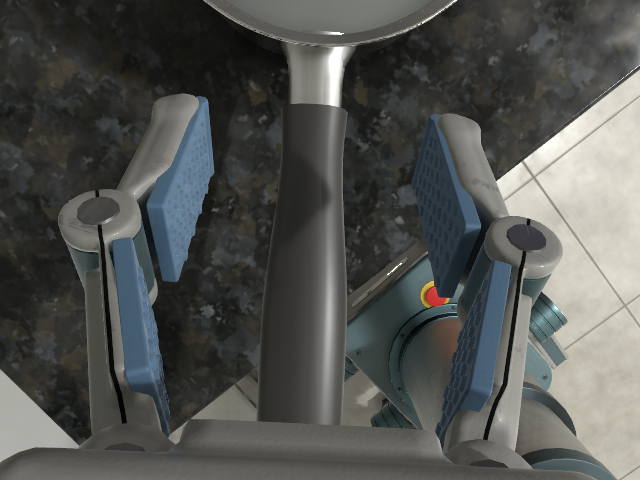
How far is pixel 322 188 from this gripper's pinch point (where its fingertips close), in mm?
48

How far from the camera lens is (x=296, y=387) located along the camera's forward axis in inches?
6.92

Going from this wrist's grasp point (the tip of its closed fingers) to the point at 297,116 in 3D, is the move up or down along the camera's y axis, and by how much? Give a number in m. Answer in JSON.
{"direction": "up", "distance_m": 0.026}

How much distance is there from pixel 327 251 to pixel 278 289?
0.022m

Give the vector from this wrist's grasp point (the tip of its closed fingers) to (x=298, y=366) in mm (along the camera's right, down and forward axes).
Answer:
(-6, 62, 41)

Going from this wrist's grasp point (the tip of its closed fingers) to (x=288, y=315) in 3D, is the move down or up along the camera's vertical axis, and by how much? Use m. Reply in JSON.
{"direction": "down", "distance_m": 0.045}

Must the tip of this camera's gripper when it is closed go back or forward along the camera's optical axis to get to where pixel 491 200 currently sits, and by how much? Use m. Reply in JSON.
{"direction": "back", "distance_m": 0.024}

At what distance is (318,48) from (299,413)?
0.427ft

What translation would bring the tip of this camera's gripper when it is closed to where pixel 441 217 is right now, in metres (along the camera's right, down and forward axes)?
(0.030, 0.014, -0.016)

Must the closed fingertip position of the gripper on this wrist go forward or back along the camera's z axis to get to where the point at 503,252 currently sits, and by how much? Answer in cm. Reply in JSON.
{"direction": "back", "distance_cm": 3.6}

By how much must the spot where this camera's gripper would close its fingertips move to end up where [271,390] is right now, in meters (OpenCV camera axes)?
(-0.016, 0.071, 0.042)

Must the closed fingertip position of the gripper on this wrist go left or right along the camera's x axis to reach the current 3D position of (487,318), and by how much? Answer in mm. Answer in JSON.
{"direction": "right", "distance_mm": 30}

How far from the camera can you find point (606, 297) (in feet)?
4.074

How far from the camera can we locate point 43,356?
0.885 ft

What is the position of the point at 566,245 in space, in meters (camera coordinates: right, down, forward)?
(0.583, 0.013, 1.213)

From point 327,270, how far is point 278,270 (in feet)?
0.057

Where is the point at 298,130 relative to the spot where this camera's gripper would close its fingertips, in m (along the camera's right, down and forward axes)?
(-0.007, -0.021, 0.050)

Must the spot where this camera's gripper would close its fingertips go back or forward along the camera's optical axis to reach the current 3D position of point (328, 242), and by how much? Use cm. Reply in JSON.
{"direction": "forward", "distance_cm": 4.7}

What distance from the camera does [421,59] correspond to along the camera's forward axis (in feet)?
0.807

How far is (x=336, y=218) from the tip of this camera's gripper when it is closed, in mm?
51
